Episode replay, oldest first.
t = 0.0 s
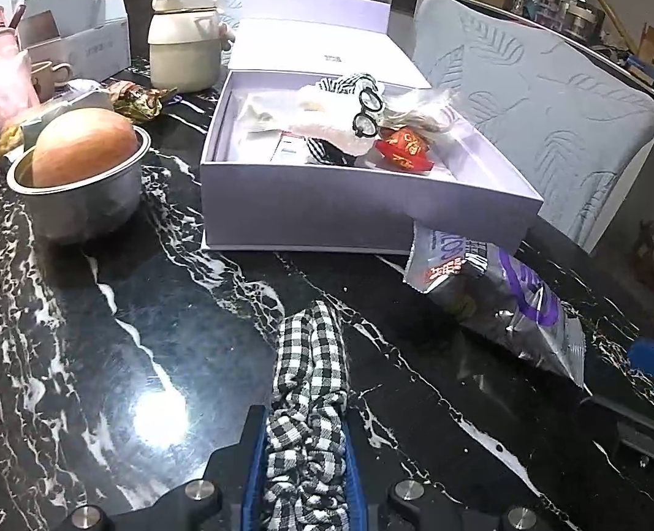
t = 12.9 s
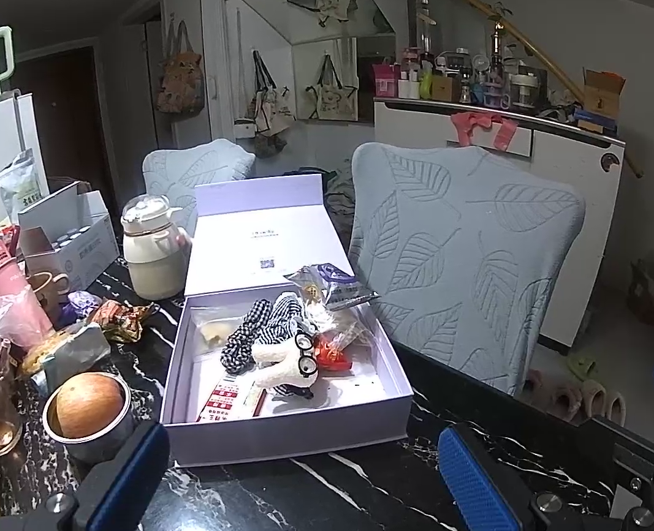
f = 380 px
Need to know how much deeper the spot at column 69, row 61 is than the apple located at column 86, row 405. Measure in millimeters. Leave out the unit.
2395
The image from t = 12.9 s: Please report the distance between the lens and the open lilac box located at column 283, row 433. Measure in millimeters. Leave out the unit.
295
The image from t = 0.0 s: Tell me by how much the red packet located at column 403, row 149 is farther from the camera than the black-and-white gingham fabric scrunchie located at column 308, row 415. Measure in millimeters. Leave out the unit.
211
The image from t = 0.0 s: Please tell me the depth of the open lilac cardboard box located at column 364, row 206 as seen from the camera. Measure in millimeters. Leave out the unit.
216
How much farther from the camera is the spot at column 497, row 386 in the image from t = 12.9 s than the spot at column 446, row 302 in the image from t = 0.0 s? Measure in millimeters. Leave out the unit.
402
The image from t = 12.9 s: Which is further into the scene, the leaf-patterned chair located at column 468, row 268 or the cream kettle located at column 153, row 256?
leaf-patterned chair
